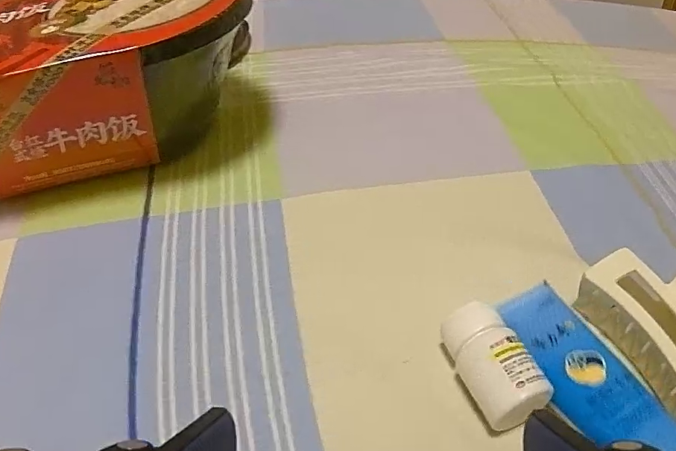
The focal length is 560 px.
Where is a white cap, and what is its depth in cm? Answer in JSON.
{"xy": [473, 319], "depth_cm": 21.5}
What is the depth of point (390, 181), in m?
0.30
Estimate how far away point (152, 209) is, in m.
0.27
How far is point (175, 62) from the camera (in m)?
0.23
